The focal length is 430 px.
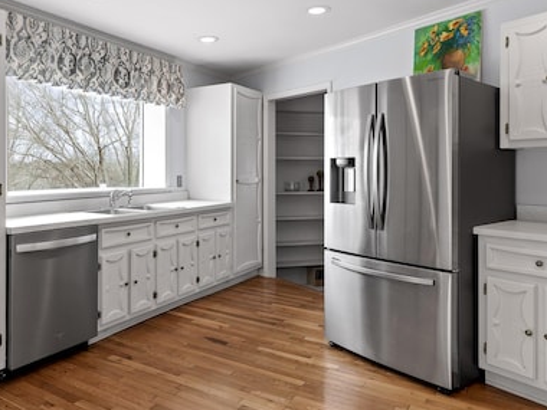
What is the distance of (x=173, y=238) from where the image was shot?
3.94m

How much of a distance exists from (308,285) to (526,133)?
317cm

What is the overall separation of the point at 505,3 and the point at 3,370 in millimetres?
4168

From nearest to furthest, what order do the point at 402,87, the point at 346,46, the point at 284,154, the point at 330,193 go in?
the point at 402,87
the point at 330,193
the point at 346,46
the point at 284,154

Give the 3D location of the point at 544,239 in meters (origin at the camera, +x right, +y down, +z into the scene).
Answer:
(1.45, 0.17, 2.50)

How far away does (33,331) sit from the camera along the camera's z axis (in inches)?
109

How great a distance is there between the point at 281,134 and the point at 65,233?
3.31 m

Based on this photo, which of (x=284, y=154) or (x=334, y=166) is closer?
(x=334, y=166)

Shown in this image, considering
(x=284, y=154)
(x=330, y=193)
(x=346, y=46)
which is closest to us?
(x=330, y=193)

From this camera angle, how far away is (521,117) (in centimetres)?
280

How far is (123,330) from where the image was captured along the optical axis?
353 cm

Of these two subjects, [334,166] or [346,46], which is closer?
[334,166]

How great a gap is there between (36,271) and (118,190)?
1.28 m

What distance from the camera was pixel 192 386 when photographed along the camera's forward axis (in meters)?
2.68

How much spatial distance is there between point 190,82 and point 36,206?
237 cm

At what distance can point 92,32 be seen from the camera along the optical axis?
361 centimetres

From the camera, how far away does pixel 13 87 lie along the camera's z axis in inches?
126

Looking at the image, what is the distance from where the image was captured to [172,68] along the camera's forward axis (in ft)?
14.7

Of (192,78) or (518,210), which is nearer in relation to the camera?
(518,210)

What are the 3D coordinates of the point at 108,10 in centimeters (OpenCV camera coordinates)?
(-129, -152, 317)

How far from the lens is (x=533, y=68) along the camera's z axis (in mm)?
2721

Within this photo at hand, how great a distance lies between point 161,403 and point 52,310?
101 cm

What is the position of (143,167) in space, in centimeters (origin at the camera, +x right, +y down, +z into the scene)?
(-140, -41, 452)
